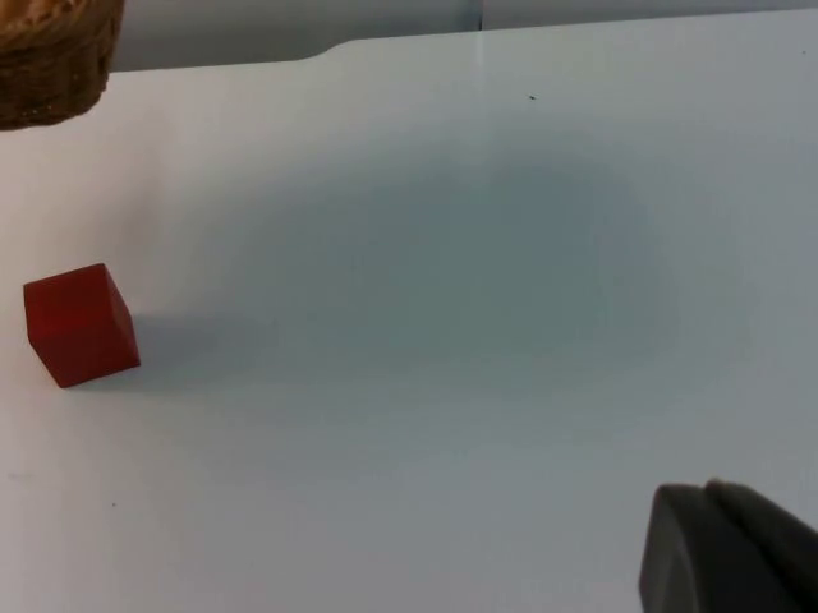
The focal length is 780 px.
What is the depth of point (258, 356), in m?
0.50
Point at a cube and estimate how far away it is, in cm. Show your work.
Pixel: (81, 326)
Edge pixels: (64, 274), (94, 378)
Size in pixels = √((94 - 64)² + (378 - 274)²) = 108 px
Physical size ≈ 6.7 cm
Distance from the camera = focal length × physical size / size in pixels = 780 × 6.7 / 108 = 48.4 cm
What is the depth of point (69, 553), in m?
0.42
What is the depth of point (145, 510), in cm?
43.3
